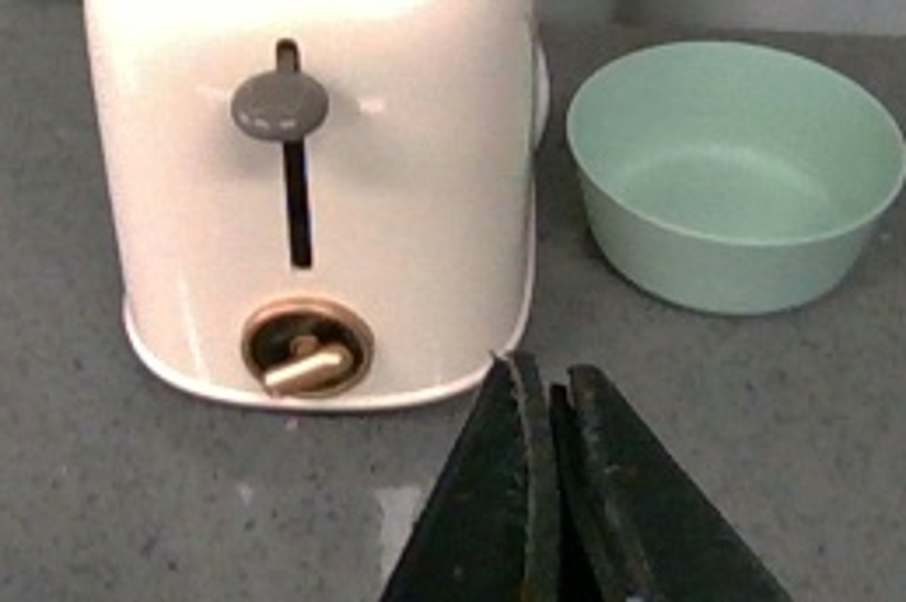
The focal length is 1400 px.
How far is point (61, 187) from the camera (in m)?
0.56
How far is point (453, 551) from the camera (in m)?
0.08
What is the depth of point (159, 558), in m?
0.41
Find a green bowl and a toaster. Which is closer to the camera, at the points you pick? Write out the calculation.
Green bowl: at (743, 169), depth ≈ 55.9 cm
Toaster: at (316, 61), depth ≈ 35.9 cm
Comparison: 35.9 < 55.9
Closer: toaster
